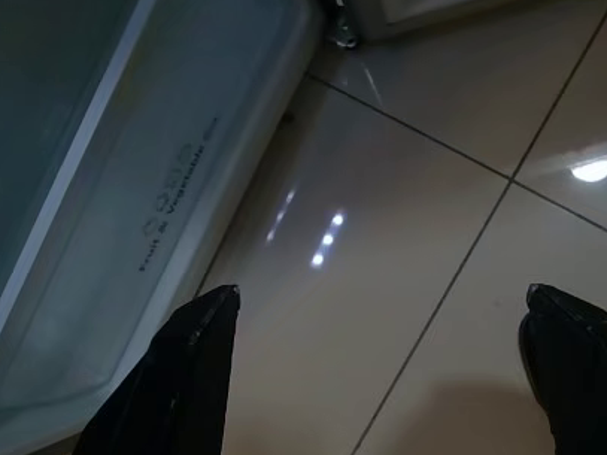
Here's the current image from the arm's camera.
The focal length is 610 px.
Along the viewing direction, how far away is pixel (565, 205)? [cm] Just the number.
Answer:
57.8
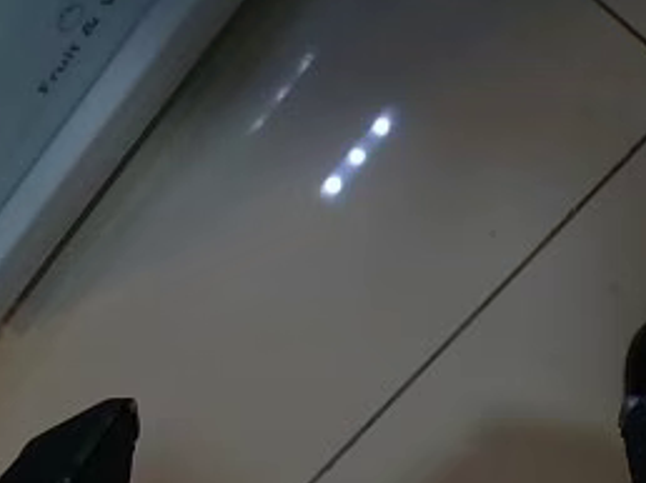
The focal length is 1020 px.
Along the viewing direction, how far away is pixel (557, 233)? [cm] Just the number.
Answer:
60.3
